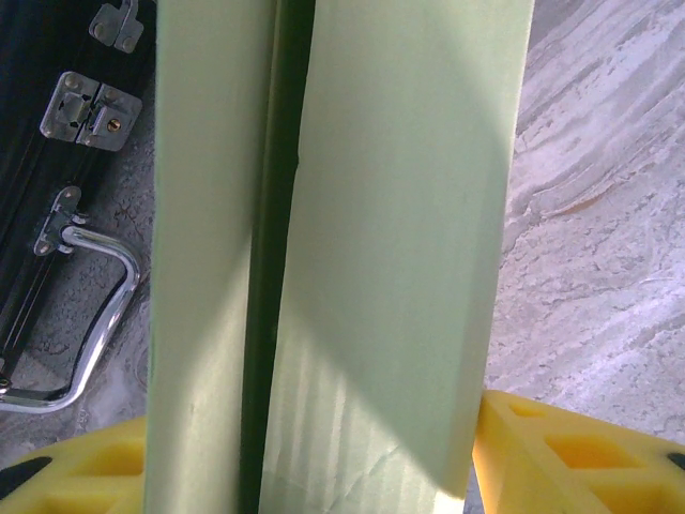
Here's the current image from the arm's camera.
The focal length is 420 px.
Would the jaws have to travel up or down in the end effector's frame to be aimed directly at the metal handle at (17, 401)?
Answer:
down
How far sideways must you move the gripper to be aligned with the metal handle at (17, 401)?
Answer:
0.164 m left
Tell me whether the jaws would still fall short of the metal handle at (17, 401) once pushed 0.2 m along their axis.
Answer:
no
